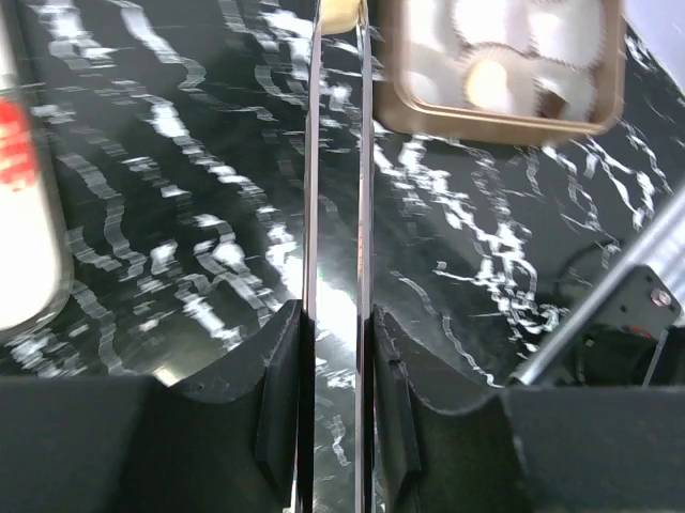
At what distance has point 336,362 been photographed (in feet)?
1.138

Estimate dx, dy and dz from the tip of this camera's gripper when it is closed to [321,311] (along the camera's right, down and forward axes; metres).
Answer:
(-0.016, 0.023, 0.194)

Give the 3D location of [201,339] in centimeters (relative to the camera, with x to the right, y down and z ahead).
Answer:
(-11.1, 6.2, 32.5)

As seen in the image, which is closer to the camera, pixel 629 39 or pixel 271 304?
pixel 271 304

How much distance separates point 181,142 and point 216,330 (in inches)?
5.85

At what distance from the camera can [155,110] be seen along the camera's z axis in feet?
1.039

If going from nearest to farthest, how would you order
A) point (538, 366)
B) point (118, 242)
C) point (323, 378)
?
point (118, 242), point (323, 378), point (538, 366)

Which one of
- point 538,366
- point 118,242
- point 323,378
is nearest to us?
point 118,242

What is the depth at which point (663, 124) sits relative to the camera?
0.411m

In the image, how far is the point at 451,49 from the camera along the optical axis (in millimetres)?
345

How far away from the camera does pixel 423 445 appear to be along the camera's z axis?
6.2 cm

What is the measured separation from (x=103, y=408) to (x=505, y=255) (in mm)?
383

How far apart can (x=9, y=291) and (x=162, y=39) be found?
21.6 cm

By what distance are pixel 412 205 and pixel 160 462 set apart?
1.097ft

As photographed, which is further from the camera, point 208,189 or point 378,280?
point 378,280

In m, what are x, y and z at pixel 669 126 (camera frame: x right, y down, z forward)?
(0.325, -0.134, 0.412)

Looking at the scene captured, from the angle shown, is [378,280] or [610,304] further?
[610,304]

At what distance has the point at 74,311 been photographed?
12.07 inches

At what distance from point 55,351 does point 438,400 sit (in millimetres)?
333

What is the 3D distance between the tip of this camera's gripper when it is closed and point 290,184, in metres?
0.209

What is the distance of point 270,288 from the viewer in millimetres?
335

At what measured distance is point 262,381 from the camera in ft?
0.257

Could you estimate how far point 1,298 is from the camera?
0.951ft

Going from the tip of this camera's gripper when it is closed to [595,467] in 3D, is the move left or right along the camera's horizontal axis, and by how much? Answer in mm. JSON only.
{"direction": "right", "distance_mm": 20}

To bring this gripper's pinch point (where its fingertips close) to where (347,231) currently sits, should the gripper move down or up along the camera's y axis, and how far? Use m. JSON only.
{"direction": "up", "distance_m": 0.043}

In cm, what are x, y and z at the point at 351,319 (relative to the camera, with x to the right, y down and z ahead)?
(0.6, 4.9, 34.9)

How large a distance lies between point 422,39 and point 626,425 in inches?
15.05
